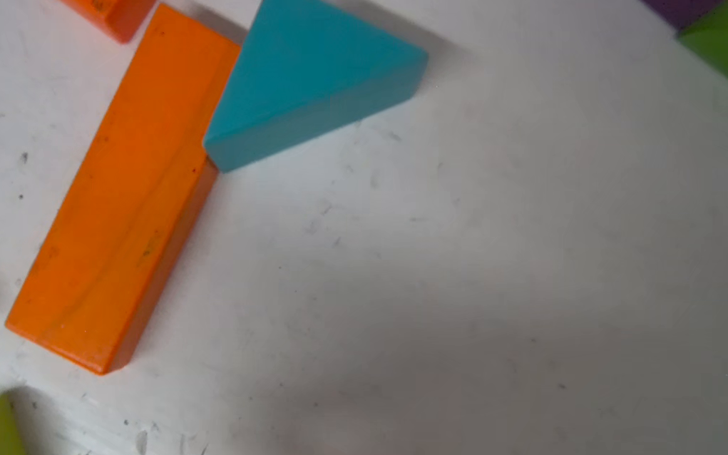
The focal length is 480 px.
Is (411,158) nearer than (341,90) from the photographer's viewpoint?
No

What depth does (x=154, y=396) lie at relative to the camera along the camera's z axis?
13.2cm

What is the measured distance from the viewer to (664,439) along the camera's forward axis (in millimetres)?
145

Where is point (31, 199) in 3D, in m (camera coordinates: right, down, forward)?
(-0.095, -0.007, 0.136)

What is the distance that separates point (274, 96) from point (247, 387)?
0.075 metres

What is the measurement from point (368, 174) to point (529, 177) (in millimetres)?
48

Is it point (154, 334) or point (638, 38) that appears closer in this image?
point (154, 334)

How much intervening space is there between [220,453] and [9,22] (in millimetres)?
130

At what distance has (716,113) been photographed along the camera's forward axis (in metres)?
0.158

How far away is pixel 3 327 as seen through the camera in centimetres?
13.0

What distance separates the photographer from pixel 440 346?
5.56 inches

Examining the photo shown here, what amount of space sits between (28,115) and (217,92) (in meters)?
0.058

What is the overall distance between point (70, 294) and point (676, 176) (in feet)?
0.582

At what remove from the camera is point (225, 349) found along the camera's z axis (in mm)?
136

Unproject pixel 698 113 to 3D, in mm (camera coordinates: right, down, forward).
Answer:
(102, -31, 158)

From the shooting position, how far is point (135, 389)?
13.2 cm

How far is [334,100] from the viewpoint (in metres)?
0.124

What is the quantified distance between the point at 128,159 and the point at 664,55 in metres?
0.160

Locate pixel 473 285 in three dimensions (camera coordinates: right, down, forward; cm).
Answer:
(3.2, 1.7, 14.4)

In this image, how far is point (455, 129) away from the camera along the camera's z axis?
0.150m

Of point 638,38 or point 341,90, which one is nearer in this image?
point 341,90
